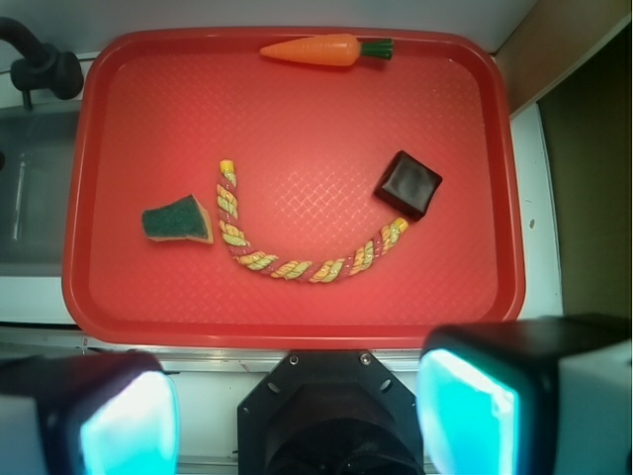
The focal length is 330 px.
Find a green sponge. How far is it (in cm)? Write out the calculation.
Position in the image: (176, 219)
Edges: (146, 237), (207, 216)
Apparent span = sqrt((207 - 146)**2 + (237 - 216)**2) = 65 px
Actual span ~ 5.2 cm
Depth = focal length * actual span / apparent span = 330 * 5.2 / 65 = 26.4 cm
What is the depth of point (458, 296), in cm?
29.1
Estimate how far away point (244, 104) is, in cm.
30.5
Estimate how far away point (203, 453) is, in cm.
27.0
